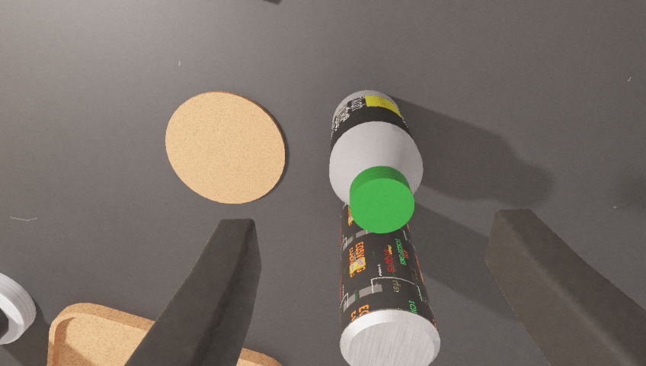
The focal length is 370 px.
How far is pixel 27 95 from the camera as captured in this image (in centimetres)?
27.9

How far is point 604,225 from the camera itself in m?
0.31

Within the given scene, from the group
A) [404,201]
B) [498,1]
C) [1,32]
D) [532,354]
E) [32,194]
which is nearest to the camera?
[404,201]

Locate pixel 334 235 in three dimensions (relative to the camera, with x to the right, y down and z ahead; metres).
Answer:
(0.010, 0.046, 0.326)

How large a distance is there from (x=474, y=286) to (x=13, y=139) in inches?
16.14

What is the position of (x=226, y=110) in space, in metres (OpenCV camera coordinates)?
(-0.071, -0.053, 0.274)

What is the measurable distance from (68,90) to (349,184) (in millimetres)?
230

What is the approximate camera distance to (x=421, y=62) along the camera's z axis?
0.841 ft

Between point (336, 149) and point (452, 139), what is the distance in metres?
0.12

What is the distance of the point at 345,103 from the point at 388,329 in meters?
0.15

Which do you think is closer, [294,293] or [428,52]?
[428,52]

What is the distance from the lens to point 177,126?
0.28m

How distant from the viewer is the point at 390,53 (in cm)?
25.4

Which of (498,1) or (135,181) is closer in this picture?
(498,1)

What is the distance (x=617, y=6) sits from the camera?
0.772ft

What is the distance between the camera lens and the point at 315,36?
0.824ft

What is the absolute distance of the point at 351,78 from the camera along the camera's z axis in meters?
0.26
